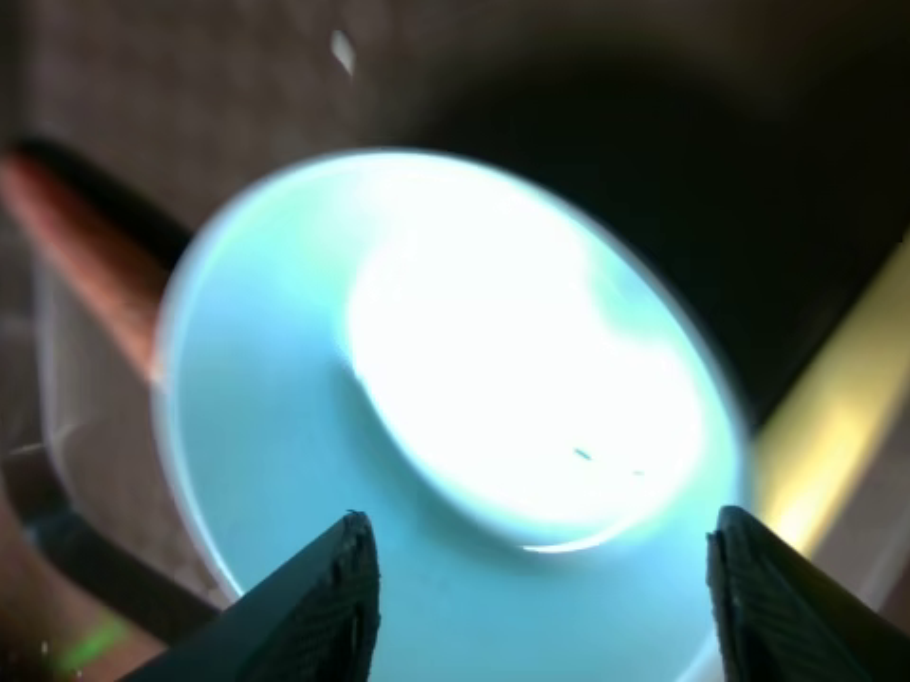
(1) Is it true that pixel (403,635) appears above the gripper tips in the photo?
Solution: no
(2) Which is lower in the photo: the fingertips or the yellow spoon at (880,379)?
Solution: the fingertips
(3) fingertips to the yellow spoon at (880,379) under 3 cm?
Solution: no
